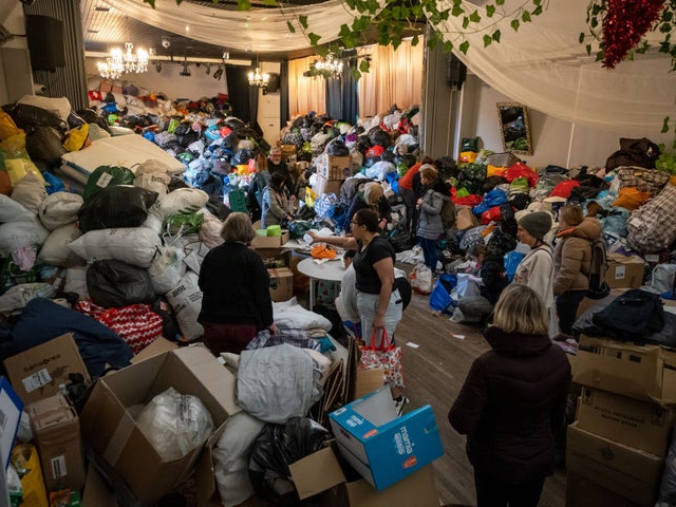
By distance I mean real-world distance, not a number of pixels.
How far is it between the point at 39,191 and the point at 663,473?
4.12m

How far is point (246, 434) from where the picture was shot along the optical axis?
2.03 m

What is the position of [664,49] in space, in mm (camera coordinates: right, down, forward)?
(1750, -1094, 2617)

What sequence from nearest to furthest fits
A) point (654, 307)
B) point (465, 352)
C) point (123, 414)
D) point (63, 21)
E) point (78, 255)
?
1. point (123, 414)
2. point (654, 307)
3. point (78, 255)
4. point (465, 352)
5. point (63, 21)

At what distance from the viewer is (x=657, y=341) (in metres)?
2.16

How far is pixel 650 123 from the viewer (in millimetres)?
3234

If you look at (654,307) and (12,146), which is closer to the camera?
(654,307)

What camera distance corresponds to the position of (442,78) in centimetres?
714

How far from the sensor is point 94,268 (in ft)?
11.0

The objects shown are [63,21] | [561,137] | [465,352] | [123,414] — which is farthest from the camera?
[561,137]

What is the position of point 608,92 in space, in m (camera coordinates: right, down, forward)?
(1.77, -1.05, 3.19)

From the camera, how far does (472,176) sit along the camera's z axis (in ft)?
22.2

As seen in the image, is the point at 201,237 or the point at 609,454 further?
the point at 201,237

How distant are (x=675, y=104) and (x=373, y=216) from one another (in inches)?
84.6

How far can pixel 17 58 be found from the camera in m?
4.67

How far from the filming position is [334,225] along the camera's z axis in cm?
605

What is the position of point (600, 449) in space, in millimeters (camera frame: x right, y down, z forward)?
(1166, 871, 2171)

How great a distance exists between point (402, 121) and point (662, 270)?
529 centimetres

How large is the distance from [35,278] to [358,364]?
8.00 feet

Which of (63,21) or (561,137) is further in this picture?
(561,137)

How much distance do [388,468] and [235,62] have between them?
1335 centimetres

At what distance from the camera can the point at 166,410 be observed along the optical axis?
6.34 ft

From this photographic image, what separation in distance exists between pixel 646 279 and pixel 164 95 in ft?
41.8
